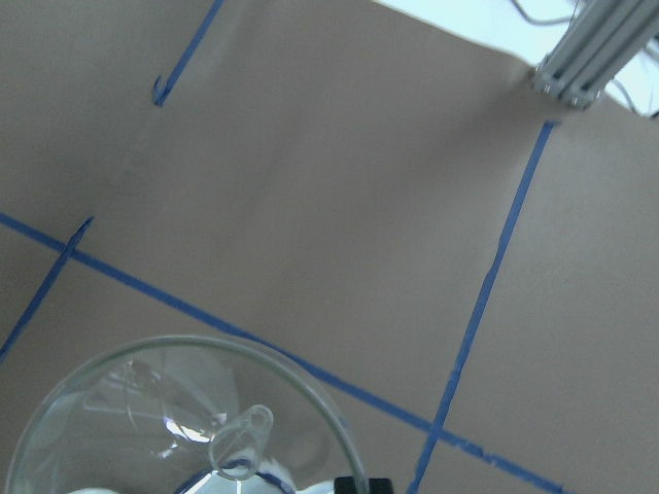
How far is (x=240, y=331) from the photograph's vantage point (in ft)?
1.503

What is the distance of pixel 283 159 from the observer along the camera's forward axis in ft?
1.649

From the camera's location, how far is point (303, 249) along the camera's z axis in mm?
480

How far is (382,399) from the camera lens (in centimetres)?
44.8

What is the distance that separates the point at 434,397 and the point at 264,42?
1.369ft

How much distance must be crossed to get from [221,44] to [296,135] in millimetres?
138

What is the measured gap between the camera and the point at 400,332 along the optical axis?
464 mm

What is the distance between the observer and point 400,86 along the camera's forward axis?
52.8 cm

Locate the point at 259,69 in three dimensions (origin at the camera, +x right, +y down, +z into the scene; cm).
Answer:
(-7.7, -19.9, 52.7)

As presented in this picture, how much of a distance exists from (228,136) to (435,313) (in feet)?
0.923

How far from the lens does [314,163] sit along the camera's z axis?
503 mm

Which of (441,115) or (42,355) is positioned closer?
(42,355)

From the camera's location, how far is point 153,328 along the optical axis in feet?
1.497

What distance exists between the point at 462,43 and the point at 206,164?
1.047ft

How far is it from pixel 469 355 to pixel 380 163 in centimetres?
21.4

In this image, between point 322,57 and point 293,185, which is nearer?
point 293,185

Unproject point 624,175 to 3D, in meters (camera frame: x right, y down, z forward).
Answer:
(0.318, -0.080, 0.515)

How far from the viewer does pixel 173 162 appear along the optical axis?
497 mm

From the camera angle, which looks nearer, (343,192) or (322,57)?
(343,192)

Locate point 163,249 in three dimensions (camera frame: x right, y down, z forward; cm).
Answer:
(-16.5, 0.0, 47.4)

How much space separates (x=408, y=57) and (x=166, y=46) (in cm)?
26.9
